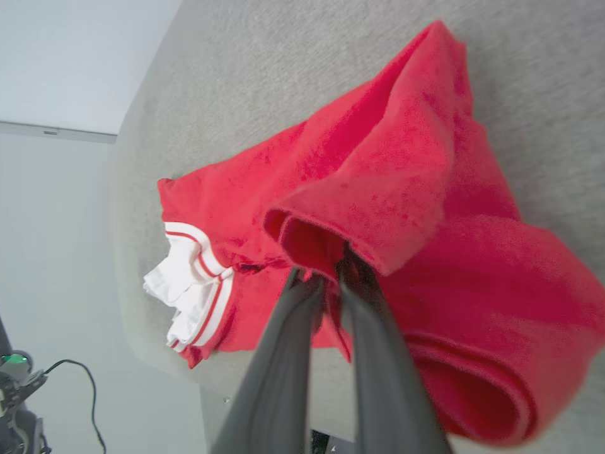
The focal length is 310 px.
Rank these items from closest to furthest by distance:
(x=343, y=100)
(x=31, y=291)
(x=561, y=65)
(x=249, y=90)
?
(x=561, y=65), (x=343, y=100), (x=249, y=90), (x=31, y=291)

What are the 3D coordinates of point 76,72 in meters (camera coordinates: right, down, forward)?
(-0.528, -0.362, 0.739)

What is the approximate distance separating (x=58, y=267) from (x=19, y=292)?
0.103m

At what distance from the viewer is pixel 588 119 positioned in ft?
0.326

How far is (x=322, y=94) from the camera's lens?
19.0 centimetres

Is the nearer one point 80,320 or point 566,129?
point 566,129

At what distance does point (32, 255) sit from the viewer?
867 millimetres

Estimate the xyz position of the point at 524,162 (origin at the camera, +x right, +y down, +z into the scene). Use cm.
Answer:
(8.9, -2.6, 11.5)

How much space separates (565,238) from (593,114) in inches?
1.80

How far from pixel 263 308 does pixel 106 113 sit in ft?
3.155

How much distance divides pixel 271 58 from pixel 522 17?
0.165 metres

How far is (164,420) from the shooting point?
1021 mm

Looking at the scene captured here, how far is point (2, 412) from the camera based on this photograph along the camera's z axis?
0.281 metres

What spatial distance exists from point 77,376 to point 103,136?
744 millimetres

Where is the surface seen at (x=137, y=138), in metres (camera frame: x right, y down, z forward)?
(-0.265, -0.143, 0.514)

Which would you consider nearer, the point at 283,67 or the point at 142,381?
the point at 283,67

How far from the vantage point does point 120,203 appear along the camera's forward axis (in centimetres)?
59.1

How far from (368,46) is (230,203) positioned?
0.511 feet

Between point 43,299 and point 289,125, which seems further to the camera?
point 43,299

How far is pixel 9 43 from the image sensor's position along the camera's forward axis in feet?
2.061

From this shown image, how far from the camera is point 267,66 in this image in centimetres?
23.3

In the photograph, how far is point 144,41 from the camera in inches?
26.19

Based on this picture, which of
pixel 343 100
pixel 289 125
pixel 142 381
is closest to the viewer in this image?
pixel 343 100
